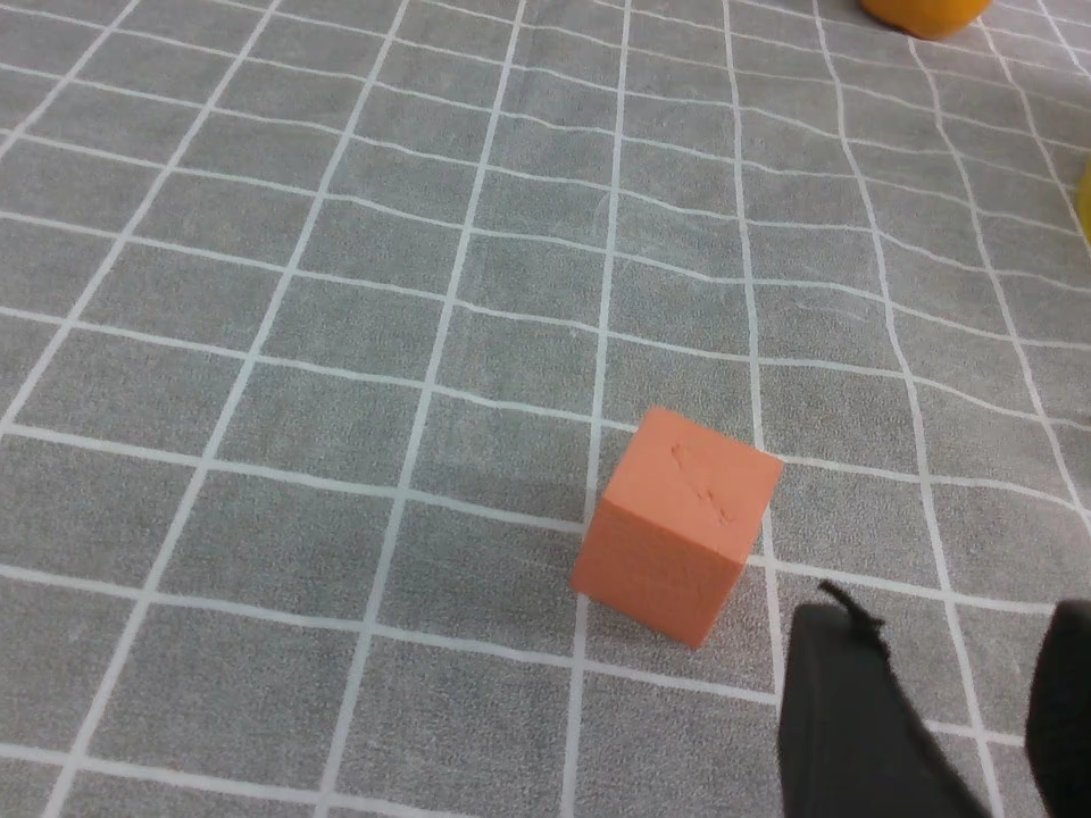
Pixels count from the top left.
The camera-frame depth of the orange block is 222mm.
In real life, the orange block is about 48mm long.
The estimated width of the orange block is 34mm.
